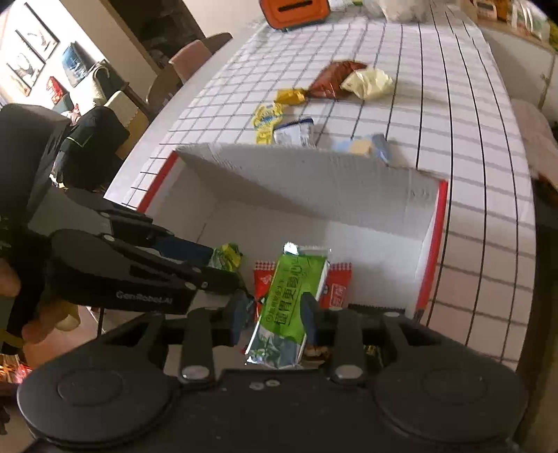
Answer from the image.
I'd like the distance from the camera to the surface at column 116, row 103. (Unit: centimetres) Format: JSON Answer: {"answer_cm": 150.9}
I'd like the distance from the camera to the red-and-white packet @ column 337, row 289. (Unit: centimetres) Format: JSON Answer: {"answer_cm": 22.8}
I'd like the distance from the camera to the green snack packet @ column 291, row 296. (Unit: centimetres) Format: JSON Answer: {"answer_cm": 21.1}
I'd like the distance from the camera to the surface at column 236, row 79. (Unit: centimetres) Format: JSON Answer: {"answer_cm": 52.0}
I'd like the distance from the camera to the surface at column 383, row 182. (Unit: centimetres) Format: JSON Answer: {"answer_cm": 18.9}
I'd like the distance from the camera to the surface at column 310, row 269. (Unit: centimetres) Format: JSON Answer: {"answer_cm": 22.1}
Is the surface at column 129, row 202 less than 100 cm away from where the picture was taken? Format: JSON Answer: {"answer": true}
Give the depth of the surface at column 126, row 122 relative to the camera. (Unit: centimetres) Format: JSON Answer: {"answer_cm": 163.0}
